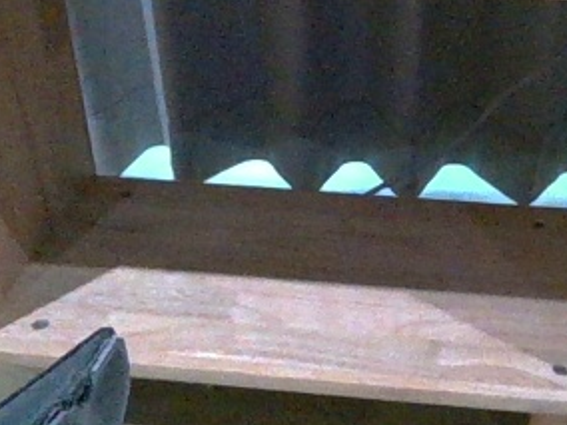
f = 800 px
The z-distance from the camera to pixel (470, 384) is 63.8 cm.
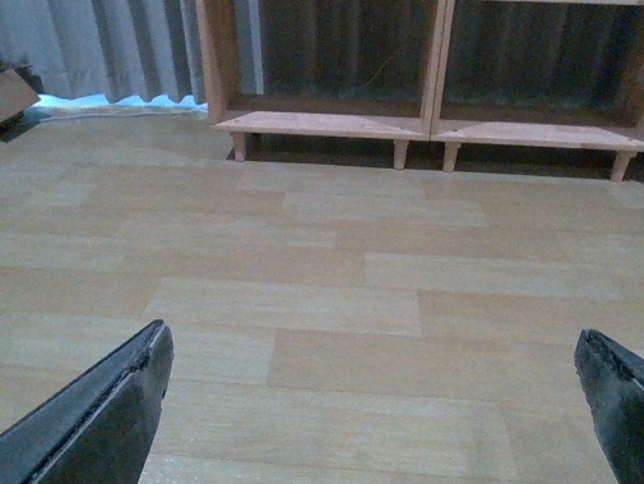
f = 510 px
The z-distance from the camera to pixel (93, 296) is 92.0 cm.
